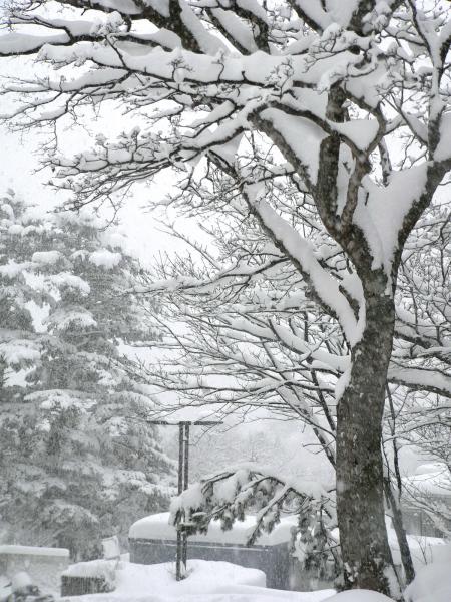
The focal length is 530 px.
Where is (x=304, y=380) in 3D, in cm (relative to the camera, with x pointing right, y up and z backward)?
(92, -93, -615)

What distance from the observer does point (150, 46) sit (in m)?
4.14

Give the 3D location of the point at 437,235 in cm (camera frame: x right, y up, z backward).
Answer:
(221, 68, -547)

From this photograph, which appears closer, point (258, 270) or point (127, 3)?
point (127, 3)

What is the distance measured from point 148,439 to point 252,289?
43.5 feet

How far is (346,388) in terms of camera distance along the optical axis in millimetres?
3691

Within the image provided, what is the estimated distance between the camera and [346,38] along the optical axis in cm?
282

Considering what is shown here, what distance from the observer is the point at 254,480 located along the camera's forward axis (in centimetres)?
516

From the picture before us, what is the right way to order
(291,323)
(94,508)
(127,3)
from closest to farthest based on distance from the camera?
(127,3)
(291,323)
(94,508)

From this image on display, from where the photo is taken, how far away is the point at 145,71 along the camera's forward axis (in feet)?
10.7

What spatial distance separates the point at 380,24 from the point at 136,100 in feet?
7.28

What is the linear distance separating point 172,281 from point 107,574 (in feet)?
31.1

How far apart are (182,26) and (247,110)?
118cm

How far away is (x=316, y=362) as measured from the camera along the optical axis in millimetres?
5398

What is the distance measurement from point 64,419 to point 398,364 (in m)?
14.7

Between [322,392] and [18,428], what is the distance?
534 inches

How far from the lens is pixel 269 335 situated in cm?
566

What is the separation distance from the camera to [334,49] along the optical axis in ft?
9.53

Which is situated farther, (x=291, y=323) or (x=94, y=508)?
(x=94, y=508)

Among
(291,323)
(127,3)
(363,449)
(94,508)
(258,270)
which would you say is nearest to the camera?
(363,449)

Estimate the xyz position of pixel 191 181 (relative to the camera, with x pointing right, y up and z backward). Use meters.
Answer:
(-0.31, 1.10, -4.84)

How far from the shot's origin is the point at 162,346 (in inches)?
263

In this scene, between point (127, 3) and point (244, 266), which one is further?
point (244, 266)
